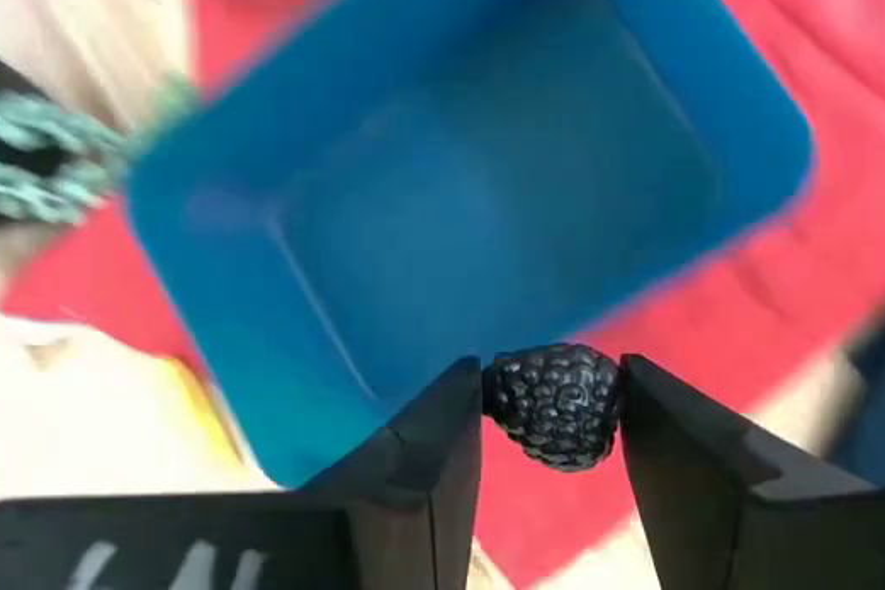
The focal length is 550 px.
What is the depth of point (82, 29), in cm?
27.9
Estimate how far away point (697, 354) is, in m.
0.203
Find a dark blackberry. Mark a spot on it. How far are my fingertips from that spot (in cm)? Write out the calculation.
Where the fingertips would meet: pixel (559, 379), depth ≈ 10.9 cm
Dark blackberry: pixel (552, 395), depth ≈ 9.7 cm
Forward = object depth - fingertip depth = 9.7 - 10.9 = -1.2 cm
Right of the fingertips ≈ -0.2 cm
Down from the fingertips ≈ 0.1 cm
Distance = √(forward² + right² + down²) = √((-1.2)² + (-0.2)² + 0.1²) = 1.2 cm
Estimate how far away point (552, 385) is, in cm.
9.7
